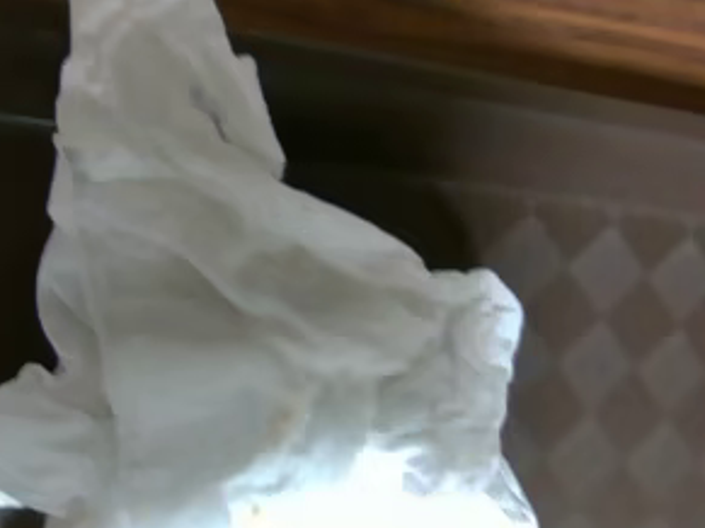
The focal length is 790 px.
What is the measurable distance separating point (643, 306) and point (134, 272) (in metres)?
0.10

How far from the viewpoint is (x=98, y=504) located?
0.326 feet

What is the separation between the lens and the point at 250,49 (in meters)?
0.13

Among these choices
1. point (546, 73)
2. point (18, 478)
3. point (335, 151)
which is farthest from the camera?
point (546, 73)

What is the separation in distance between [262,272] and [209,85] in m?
0.03

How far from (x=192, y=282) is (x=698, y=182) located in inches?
4.20

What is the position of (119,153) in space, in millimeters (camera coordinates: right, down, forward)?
(-30, -14, 100)

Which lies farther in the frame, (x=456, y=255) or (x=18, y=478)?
(x=456, y=255)

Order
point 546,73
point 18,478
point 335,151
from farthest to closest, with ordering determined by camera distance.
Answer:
point 546,73
point 335,151
point 18,478

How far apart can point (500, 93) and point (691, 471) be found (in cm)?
8.6

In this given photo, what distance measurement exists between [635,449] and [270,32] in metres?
0.11

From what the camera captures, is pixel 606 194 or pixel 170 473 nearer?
pixel 170 473

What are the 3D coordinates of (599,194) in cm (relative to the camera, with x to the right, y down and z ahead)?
(4.5, -1.3, 15.6)

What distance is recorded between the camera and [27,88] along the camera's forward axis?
0.11m

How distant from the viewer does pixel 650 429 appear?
16.3cm

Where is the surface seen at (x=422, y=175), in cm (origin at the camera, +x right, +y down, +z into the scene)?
(1.1, -1.5, 14.1)

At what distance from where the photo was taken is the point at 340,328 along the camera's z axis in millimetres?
112

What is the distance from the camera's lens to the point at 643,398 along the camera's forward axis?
16.2 centimetres

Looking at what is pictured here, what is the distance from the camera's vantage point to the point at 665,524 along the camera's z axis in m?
0.17

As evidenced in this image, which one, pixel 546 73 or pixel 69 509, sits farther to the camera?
pixel 546 73

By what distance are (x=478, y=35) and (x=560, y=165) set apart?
28 mm

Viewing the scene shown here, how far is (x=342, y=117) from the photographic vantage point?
134 mm

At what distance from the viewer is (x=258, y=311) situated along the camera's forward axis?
0.350ft
